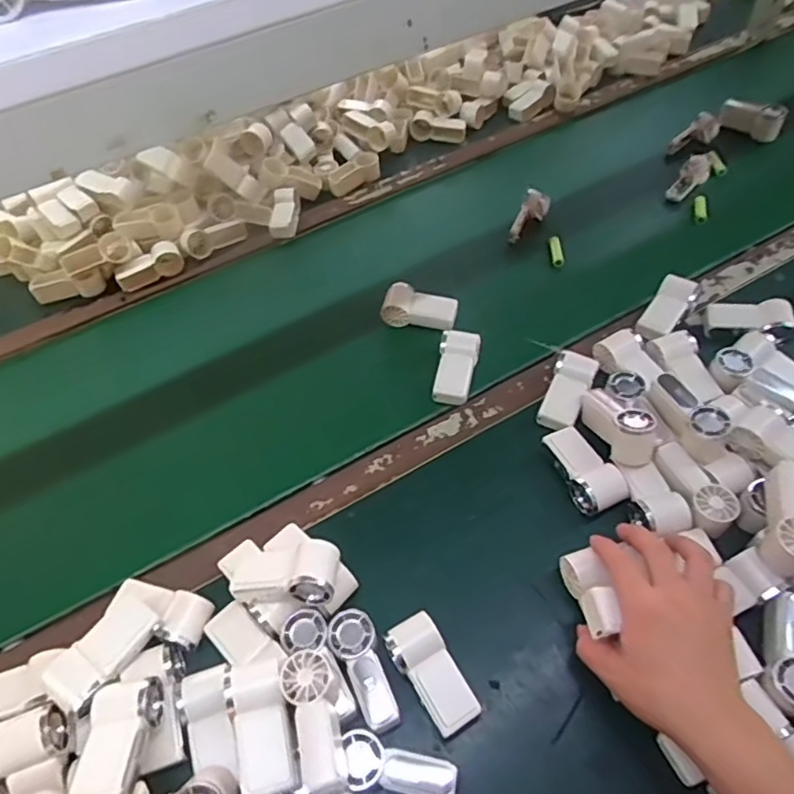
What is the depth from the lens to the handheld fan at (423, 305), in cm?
77.9
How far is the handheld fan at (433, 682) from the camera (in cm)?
51.9
